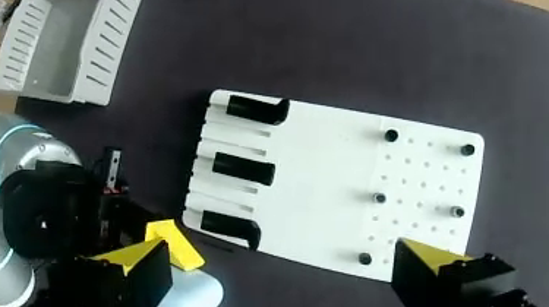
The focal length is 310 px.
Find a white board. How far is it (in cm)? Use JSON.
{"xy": [319, 218], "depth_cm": 29.2}
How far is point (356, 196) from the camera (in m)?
0.288
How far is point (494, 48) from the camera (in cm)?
28.8
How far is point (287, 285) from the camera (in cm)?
29.3
